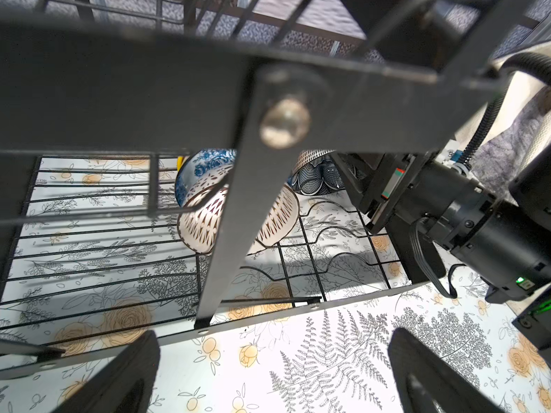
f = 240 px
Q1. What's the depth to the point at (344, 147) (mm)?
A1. ~49 millimetres

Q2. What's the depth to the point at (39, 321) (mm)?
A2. ~198 millimetres

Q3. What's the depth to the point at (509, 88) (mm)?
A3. ~307 millimetres

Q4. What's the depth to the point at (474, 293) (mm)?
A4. ~344 millimetres

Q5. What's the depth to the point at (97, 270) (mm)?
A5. ~227 millimetres

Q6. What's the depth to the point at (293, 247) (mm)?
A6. ~295 millimetres

